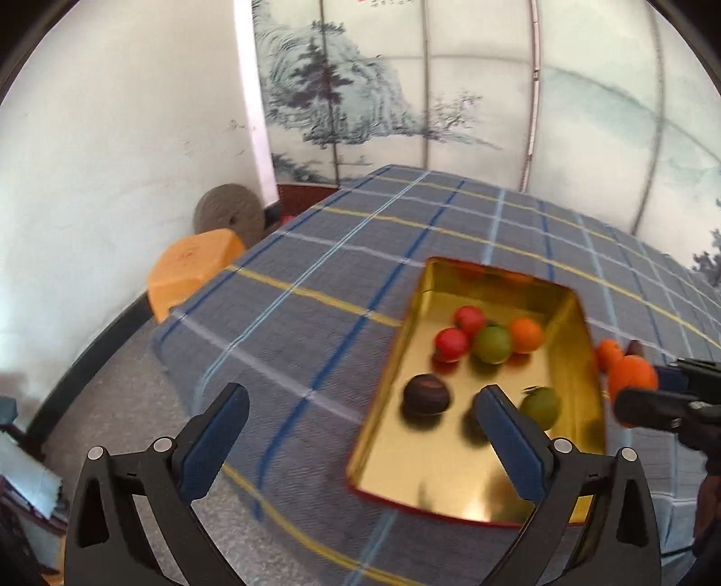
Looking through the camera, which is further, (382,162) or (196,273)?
(382,162)

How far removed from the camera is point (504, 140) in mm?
782

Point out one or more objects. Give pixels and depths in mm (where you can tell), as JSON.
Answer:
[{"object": "folding screen", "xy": [405, 90], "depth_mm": 937}, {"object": "blue checked cloth", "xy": [342, 252], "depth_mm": 387}, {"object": "plain white wall", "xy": [112, 157]}, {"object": "round stone wheel", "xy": [230, 219], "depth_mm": 1418}, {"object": "orange stool", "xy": [194, 270], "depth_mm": 676}]

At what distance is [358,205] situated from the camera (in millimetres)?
511

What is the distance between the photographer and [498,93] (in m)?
0.681

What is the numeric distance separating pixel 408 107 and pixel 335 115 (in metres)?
0.388

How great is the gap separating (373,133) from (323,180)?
0.432 meters

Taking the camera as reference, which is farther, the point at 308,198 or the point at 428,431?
the point at 308,198

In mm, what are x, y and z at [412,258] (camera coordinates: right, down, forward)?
(69, -63, 368)

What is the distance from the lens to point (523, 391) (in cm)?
21.1

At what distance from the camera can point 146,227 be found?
1.058m

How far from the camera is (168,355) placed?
26.3cm

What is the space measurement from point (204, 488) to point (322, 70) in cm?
153.6

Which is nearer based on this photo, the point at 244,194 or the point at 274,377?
the point at 274,377

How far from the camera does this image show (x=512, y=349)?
0.224m

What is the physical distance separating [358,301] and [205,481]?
25.7 cm

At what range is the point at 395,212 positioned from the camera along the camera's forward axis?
0.481m

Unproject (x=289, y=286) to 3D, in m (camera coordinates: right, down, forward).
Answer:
(-0.090, -0.023, 0.337)
